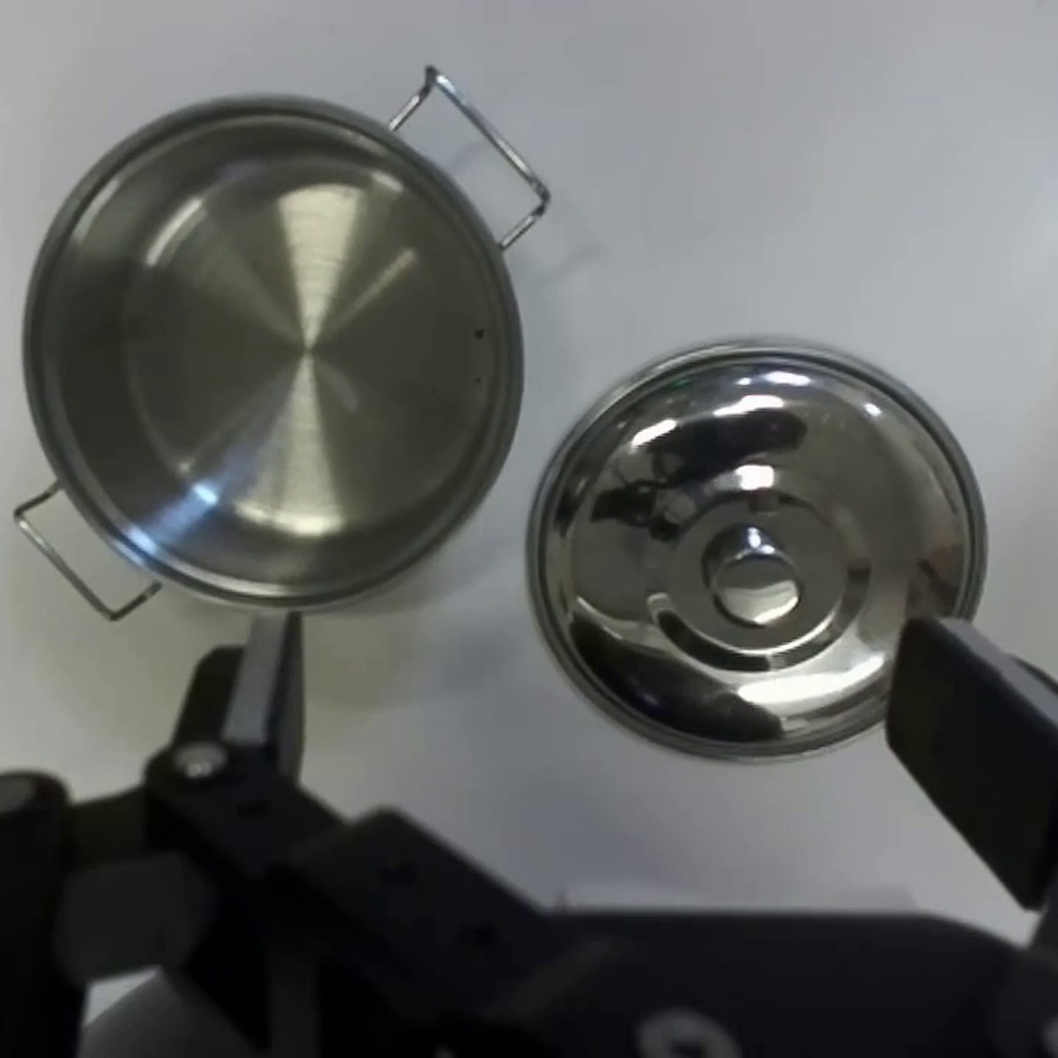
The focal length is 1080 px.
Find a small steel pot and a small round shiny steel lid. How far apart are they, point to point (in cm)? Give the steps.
Small steel pot: at (275, 318), depth ≈ 24.4 cm
Small round shiny steel lid: at (758, 509), depth ≈ 23.2 cm
Offset in the image plane ≈ 11.4 cm
Depth offset = 24.4 − 23.2 = 1.2 cm
Distance = √(offset in the image plane² + depth offset²) = √(11.4² + 1.2²) = 11.5 cm
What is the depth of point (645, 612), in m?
0.243
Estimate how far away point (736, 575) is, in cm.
23.6
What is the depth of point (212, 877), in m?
0.109
